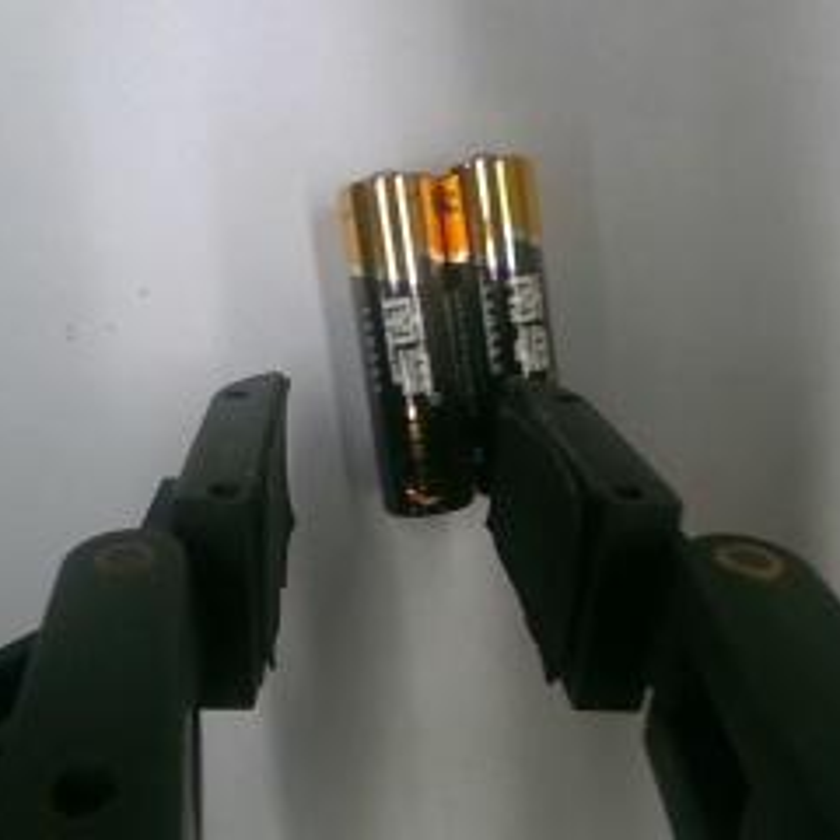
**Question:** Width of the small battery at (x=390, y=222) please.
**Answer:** 0.012 m.

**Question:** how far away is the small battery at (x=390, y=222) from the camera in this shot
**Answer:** 0.107 m.

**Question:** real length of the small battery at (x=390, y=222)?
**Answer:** 0.048 m.

